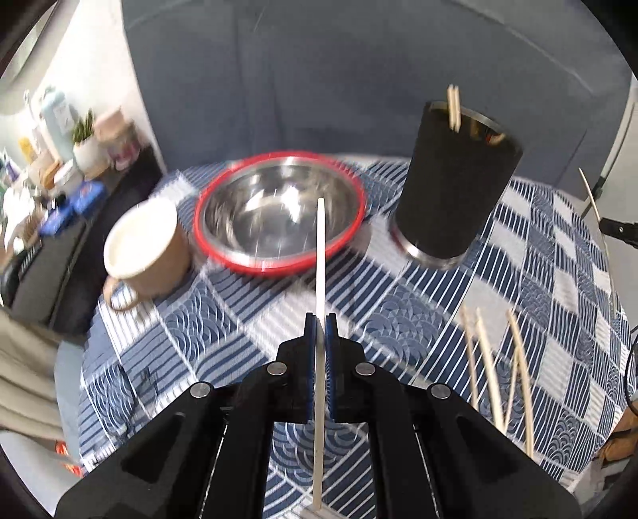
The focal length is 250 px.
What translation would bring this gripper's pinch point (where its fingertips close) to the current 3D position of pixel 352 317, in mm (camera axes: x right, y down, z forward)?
(34, 21, 103)

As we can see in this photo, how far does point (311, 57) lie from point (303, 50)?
0.051 feet

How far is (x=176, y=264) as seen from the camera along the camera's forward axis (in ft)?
0.735

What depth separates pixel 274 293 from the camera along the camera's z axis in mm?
248

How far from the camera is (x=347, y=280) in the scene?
0.258 m

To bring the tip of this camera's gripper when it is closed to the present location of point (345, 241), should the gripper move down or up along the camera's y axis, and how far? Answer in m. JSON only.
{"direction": "up", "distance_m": 0.051}

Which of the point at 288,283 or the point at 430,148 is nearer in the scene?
the point at 430,148

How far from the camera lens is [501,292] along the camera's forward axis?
24.6 centimetres

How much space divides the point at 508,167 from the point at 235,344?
11.82 inches

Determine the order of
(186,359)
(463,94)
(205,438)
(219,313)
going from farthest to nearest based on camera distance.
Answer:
(463,94) → (219,313) → (186,359) → (205,438)

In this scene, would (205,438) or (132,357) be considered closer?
(205,438)

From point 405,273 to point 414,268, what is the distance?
1.4cm

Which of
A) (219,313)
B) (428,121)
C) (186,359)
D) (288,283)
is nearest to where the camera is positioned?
(428,121)

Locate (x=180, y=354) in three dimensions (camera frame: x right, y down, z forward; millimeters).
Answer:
(-137, 93, 202)

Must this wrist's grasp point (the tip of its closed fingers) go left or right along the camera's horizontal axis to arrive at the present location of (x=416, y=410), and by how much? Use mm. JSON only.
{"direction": "right", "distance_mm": 32}

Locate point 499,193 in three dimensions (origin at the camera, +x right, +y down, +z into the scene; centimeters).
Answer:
(17.9, -6.5, 18.6)

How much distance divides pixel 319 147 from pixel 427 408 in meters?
0.397

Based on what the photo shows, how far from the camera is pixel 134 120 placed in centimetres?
28.3

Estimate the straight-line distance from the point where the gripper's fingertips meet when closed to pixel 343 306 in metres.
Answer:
0.113

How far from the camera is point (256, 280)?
0.257m

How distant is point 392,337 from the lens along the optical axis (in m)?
0.220

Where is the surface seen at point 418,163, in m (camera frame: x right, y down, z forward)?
(0.098, -0.095, 0.213)

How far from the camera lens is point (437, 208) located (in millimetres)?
215

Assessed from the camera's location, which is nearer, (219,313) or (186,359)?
(186,359)

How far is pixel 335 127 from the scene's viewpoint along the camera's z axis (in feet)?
1.143

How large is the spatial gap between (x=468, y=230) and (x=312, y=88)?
0.932ft

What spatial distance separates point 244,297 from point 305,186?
0.492 ft
